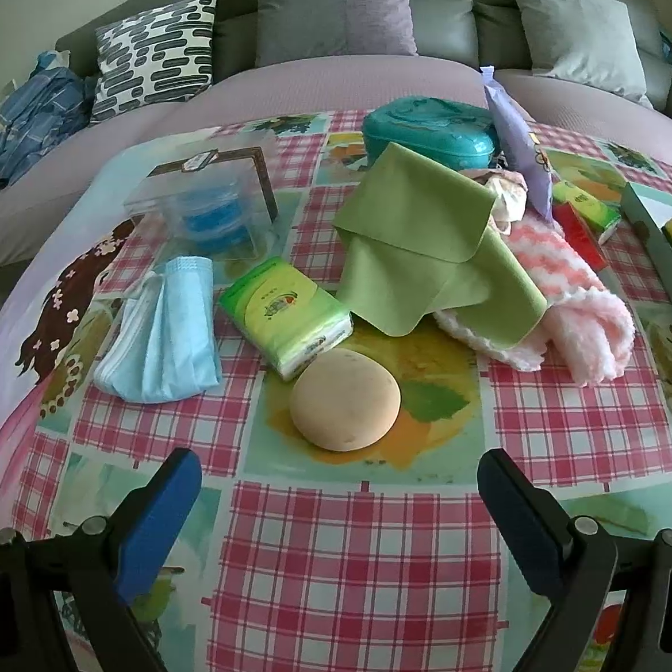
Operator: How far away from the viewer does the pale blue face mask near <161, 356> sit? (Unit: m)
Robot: 0.171 m
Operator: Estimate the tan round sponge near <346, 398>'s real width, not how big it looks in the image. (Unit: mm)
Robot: 47 mm
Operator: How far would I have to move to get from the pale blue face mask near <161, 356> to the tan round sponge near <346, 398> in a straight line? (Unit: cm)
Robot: 10.0 cm
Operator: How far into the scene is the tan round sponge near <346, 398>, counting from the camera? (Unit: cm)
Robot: 15.7 cm
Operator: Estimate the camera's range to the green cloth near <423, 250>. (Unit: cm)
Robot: 16.5 cm
